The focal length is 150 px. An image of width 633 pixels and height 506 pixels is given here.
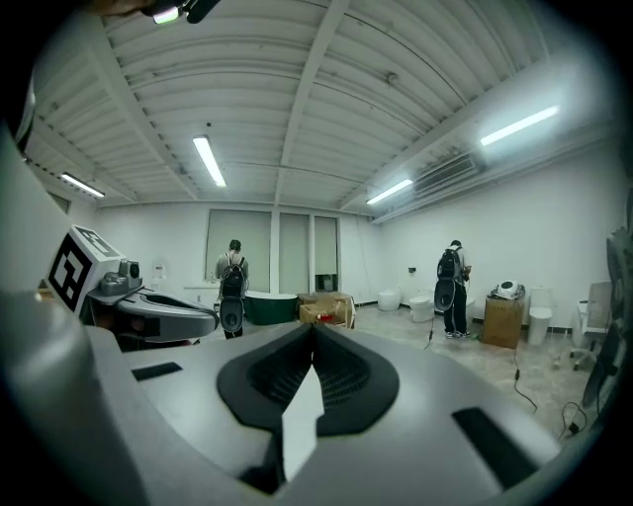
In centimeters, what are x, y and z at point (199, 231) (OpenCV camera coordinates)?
(-290.6, -43.6, 309.7)

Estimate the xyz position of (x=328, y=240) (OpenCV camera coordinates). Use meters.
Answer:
(0.318, -0.252, 4.213)

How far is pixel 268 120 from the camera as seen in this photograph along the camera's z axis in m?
1.445

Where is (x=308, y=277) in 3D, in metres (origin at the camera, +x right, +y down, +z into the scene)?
(-0.253, 0.735, 3.901)

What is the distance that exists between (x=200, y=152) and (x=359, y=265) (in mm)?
4309

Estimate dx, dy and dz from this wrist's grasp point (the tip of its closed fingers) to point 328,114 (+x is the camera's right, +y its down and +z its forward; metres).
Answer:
(0.140, -1.663, 1.305)

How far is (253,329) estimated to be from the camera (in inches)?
100.98

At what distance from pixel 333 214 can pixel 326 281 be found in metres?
1.907

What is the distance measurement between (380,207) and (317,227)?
76.27 inches

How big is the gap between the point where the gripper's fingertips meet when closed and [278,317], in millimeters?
3207

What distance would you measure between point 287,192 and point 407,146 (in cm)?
264.9

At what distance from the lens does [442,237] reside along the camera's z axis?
2.700 meters

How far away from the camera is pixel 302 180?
2.912 m

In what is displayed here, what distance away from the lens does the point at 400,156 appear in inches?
78.55

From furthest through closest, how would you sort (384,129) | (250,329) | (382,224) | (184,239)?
(382,224), (184,239), (250,329), (384,129)

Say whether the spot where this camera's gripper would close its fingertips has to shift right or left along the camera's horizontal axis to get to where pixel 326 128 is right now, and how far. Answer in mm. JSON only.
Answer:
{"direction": "right", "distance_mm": 128}

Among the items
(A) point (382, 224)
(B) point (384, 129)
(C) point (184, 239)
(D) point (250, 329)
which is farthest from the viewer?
(A) point (382, 224)

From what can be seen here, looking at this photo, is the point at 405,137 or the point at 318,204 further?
the point at 318,204

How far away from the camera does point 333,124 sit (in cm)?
156.6

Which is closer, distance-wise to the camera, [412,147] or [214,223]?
[412,147]

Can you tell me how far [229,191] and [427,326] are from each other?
16.883ft

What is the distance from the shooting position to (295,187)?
3176 millimetres

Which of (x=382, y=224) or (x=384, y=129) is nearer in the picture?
(x=384, y=129)

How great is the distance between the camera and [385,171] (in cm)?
234.1

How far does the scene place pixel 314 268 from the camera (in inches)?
153.13

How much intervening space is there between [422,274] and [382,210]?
7.282 ft

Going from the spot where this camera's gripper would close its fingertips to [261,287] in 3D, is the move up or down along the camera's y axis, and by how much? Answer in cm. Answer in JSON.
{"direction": "down", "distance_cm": 87.5}
